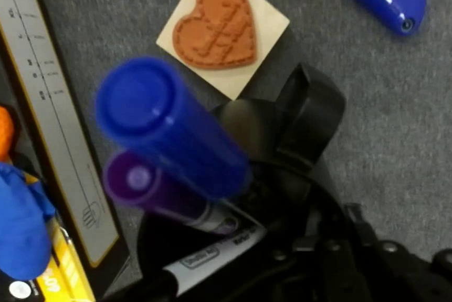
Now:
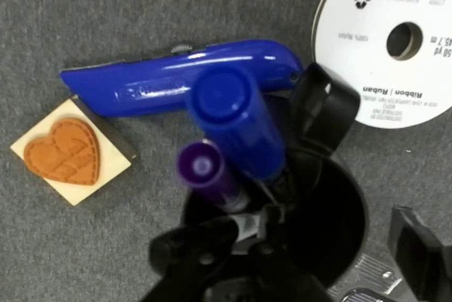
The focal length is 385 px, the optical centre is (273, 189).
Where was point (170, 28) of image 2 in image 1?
out of view
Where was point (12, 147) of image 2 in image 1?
[158, 42]
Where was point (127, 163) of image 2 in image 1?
[286, 22]
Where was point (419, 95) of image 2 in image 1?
out of view
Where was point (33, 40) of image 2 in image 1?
out of view
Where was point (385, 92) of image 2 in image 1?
out of view
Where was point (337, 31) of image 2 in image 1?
out of view
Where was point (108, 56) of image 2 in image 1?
out of view
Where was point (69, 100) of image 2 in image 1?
out of view
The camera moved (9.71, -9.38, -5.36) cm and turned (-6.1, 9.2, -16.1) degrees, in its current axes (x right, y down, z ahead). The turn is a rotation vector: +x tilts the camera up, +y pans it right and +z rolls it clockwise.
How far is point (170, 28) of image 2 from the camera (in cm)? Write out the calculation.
In image 1: out of view, so can't triangulate
Depth by eye ~ 22.4 cm
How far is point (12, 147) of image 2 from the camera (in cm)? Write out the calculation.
In image 1: (158, 42)
Lens distortion: small
Corrected for the turn = (158, 42) rotated by (6.1, -9.2, 16.1) degrees = (137, -56)
Shift in y = -56 - 147 = -203 px
Pixels from centre = -56 - 189 = -245 px
Depth = (focal length * move down - pixels from centre * move ahead) / shift = (385 * (-9.38) - (-245) * (-5.36)) / (-203) = (-3611.3 - 1313.2) / (-203) = -4924.5 / (-203) = 24.3 cm
